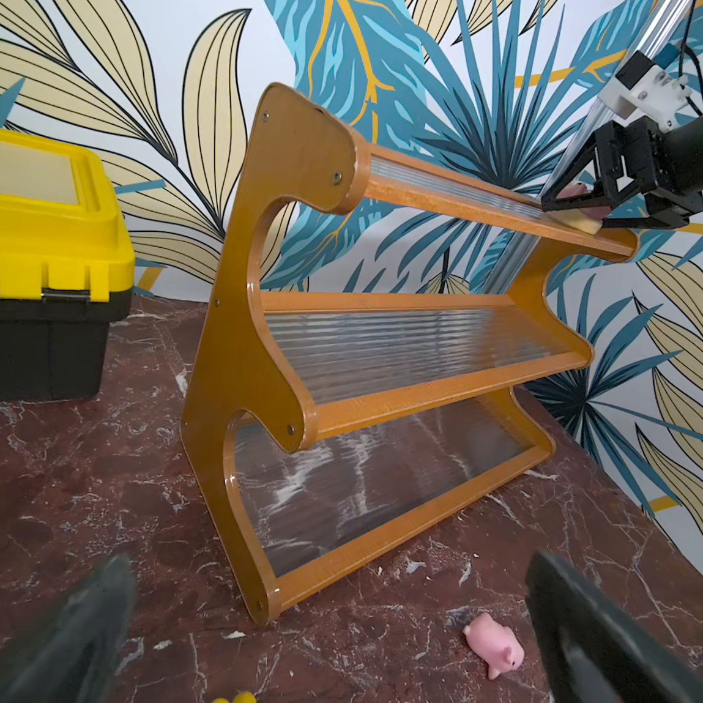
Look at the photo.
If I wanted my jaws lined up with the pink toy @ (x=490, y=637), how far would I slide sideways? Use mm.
right by 138 mm

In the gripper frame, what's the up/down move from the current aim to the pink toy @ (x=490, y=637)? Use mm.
down by 285 mm

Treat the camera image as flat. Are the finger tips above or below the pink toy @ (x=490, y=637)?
above

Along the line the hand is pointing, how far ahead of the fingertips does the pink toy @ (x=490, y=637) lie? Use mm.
142 mm

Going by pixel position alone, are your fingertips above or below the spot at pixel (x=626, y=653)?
above

